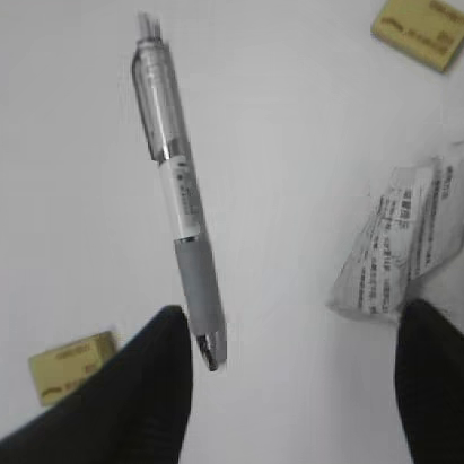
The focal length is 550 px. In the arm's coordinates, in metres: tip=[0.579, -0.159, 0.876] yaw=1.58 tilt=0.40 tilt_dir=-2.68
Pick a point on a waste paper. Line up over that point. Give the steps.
Waste paper: at (411, 238)
Spot straight below the gripper: (333, 280)
Offset right in the image ≈ 0.027 m
Offset up in the image ≈ 0.019 m
Image right, in the arm's axes = (cos(yaw), sin(yaw)) = (cos(1.58), sin(1.58)) = (-0.009, 1.000)
Image up, in the arm's axes = (-sin(yaw), cos(yaw)) = (-1.000, -0.009)
Move = offset right × image right + offset up × image up = 0.027 × (-0.009, 1.000) + 0.019 × (-1.000, -0.009) = (-0.019, 0.027) m
Goal = tip + move = (0.579, -0.159) + (-0.019, 0.027) = (0.560, -0.132) m
Length of the move = √((-0.019)² + 0.027²) = 0.033 m
Lined up already (within 0.02 m)? 0.033 ≥ 0.02, so no
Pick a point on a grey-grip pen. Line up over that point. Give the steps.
Grey-grip pen: at (175, 207)
Spot straight below the gripper: (333, 280)
Offset right in the image ≈ -0.065 m
Offset up in the image ≈ 0.028 m
Image right, in the arm's axes = (cos(yaw), sin(yaw)) = (cos(1.58), sin(1.58)) = (-0.009, 1.000)
Image up, in the arm's axes = (-sin(yaw), cos(yaw)) = (-1.000, -0.009)
Move = offset right × image right + offset up × image up = -0.065 × (-0.009, 1.000) + 0.028 × (-1.000, -0.009) = (-0.027, -0.065) m
Goal = tip + move = (0.579, -0.159) + (-0.027, -0.065) = (0.552, -0.224) m
Length of the move = √((-0.027)² + (-0.065)²) = 0.070 m
Lined up already (within 0.02 m)? 0.070 ≥ 0.02, so no
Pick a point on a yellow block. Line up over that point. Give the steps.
Yellow block: at (422, 24)
Spot straight below the gripper: (333, 280)
Offset right in the image ≈ 0.032 m
Offset up in the image ≈ 0.096 m
Image right, in the arm's axes = (cos(yaw), sin(yaw)) = (cos(1.58), sin(1.58)) = (-0.009, 1.000)
Image up, in the arm's axes = (-sin(yaw), cos(yaw)) = (-1.000, -0.009)
Move = offset right × image right + offset up × image up = 0.032 × (-0.009, 1.000) + 0.096 × (-1.000, -0.009) = (-0.096, 0.031) m
Goal = tip + move = (0.579, -0.159) + (-0.096, 0.031) = (0.483, -0.128) m
Length of the move = √((-0.096)² + 0.031²) = 0.101 m
Lined up already (within 0.02 m)? 0.101 ≥ 0.02, so no
